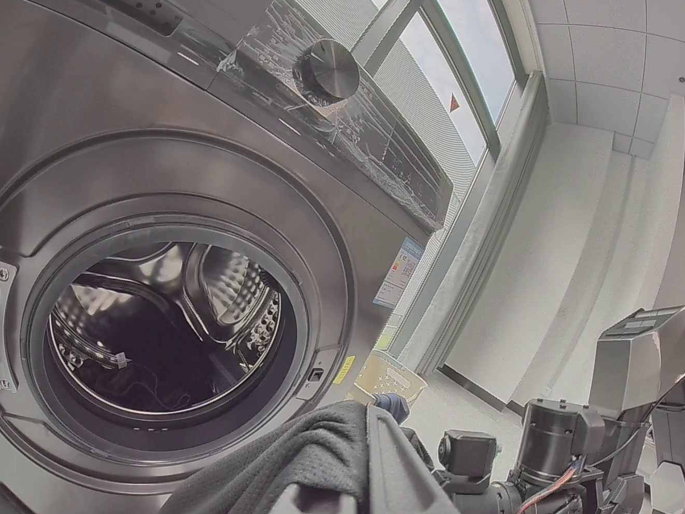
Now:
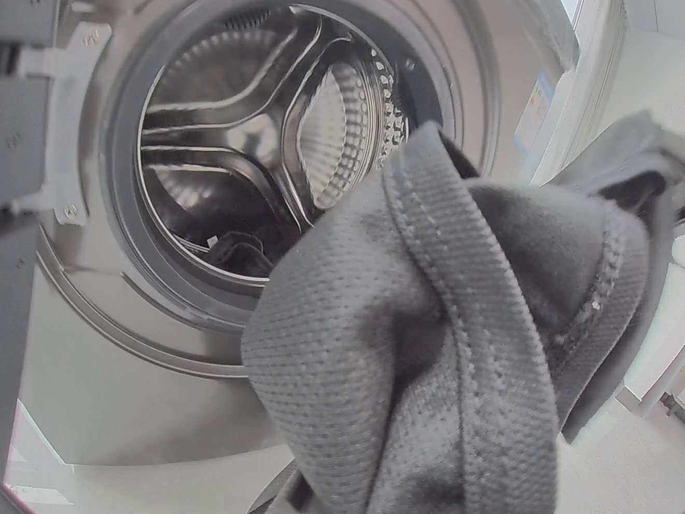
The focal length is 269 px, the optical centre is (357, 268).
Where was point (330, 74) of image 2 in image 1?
hidden
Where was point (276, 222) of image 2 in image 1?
[178, 336]
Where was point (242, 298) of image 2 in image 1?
[133, 431]
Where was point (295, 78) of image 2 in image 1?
hidden
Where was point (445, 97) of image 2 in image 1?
[293, 294]
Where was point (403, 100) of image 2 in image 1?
[268, 280]
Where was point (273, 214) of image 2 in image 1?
[176, 328]
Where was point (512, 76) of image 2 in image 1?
[369, 256]
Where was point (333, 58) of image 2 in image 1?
hidden
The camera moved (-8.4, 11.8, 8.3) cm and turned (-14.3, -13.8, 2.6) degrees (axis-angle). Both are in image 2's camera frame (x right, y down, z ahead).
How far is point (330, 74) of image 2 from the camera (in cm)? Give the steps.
In image 1: hidden, so can't triangulate
Depth by eye ~ 42.5 cm
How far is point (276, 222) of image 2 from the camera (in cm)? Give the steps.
In image 1: (178, 336)
Lens distortion: too large to triangulate
Depth by eye ~ 51.2 cm
